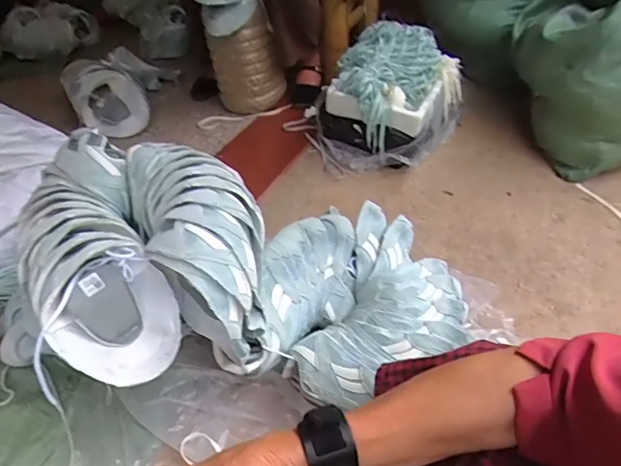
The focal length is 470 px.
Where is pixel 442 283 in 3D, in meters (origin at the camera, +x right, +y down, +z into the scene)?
(0.230, 0.088, 0.809)

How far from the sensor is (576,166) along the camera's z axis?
1.18 metres

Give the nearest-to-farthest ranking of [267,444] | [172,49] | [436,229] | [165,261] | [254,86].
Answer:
[267,444] → [165,261] → [436,229] → [254,86] → [172,49]

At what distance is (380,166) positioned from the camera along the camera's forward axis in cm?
118.3

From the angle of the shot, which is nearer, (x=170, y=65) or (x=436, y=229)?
(x=436, y=229)

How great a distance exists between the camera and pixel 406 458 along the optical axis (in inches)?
13.06

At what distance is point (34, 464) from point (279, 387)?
367 millimetres

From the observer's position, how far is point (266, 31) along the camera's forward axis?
1.25m

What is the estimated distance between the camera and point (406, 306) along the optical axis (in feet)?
2.43

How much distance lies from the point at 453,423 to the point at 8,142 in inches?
42.78

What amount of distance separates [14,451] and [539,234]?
42.46 inches

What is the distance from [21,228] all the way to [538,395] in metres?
0.71

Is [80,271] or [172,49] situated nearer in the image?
[80,271]

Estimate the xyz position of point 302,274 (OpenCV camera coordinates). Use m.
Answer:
(-0.014, 0.070, 0.795)

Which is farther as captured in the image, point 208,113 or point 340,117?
point 208,113

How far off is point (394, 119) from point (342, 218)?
0.40m

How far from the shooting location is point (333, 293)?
800 millimetres

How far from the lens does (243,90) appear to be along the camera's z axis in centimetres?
132.0

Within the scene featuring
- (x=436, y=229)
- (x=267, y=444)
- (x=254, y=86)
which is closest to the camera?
(x=267, y=444)

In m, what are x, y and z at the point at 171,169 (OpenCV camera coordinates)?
(-0.215, -0.099, 0.721)

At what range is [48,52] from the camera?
1.74 metres

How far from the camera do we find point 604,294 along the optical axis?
37.27 inches

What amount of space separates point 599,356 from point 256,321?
0.44 meters
